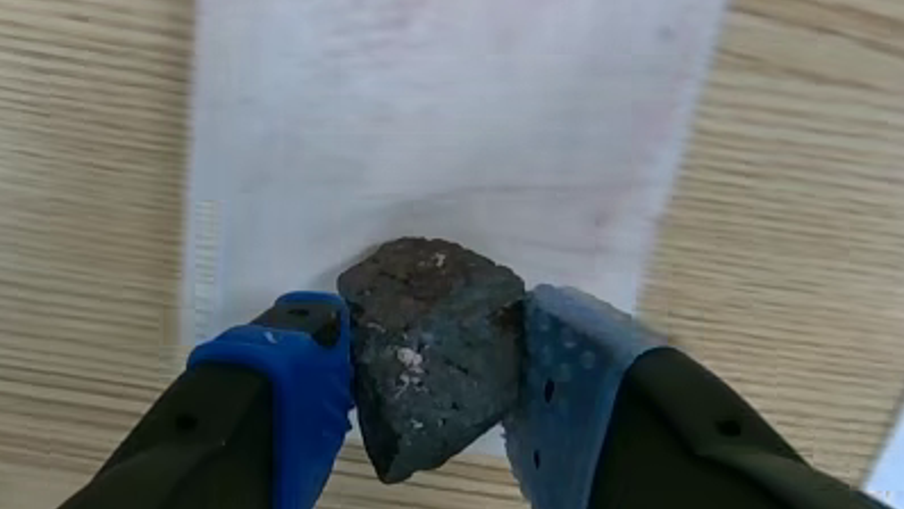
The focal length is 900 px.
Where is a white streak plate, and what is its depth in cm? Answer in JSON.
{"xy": [478, 62], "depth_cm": 10.3}
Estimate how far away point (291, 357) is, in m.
0.111
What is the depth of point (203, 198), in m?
0.112
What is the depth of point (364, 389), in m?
0.129
